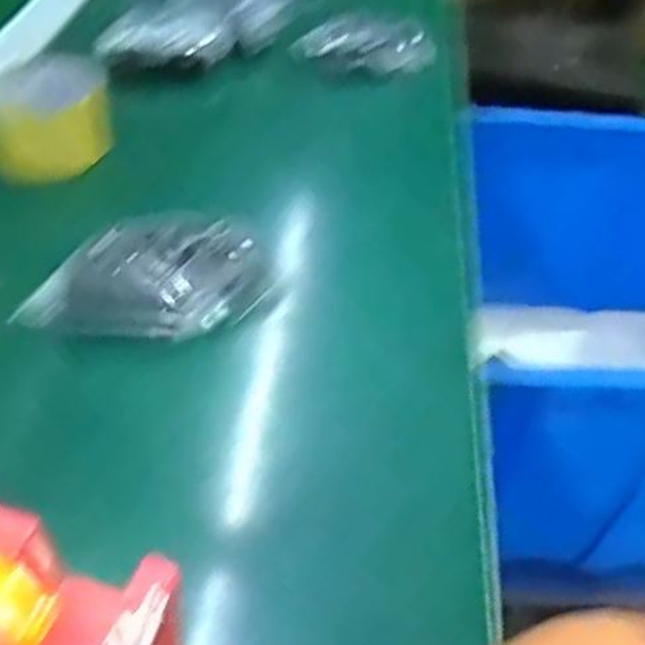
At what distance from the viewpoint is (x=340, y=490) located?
114.2 centimetres

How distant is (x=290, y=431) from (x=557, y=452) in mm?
484

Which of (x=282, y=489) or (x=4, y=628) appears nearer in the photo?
(x=4, y=628)

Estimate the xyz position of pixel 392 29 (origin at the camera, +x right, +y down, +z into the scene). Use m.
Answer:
(0.072, -0.299, 0.794)

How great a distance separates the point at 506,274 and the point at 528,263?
0.06 metres

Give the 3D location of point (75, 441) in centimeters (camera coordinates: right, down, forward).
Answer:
(-37.8, 18.3, 120.1)

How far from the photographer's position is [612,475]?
791mm

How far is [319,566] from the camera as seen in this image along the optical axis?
3.860 feet

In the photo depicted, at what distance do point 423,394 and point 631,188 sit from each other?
486 mm

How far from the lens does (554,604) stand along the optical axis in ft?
3.06

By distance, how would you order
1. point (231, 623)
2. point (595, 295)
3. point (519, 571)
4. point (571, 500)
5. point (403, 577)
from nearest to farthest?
point (571, 500) < point (519, 571) < point (403, 577) < point (231, 623) < point (595, 295)

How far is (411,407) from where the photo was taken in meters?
1.04

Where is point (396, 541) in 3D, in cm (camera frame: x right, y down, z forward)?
(10.3, 30.4, 110.4)

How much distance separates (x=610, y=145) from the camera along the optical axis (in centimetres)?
110.0

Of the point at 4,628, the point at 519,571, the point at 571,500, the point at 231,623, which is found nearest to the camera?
the point at 4,628

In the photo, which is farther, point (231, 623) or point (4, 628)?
point (231, 623)

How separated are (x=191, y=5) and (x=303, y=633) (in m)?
0.89

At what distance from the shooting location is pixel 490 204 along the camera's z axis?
1420 mm

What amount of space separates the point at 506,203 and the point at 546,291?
0.27 m

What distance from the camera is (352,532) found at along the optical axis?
3.750ft

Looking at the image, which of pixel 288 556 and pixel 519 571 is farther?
pixel 288 556

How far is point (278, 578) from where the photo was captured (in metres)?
1.20

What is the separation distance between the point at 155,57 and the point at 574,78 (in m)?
1.37
